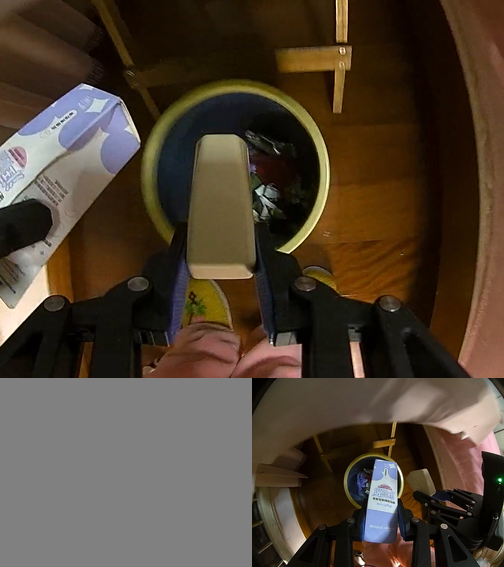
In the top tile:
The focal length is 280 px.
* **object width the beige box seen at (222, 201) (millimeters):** 26
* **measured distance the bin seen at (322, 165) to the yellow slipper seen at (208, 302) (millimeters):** 384
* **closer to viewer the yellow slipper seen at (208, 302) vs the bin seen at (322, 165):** bin
